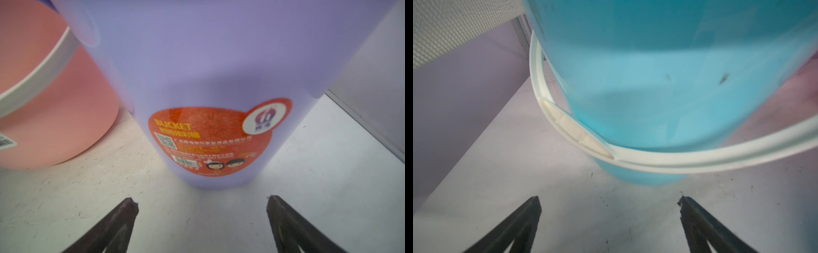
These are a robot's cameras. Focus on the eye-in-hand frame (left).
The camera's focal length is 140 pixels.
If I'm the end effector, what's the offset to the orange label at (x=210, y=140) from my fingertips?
Right 0.005 meters, up 0.046 meters and forward 0.004 meters.
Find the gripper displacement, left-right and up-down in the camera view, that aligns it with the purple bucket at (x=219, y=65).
Right 0.006 meters and up 0.083 meters.
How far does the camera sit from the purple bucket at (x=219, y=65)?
0.049 meters.
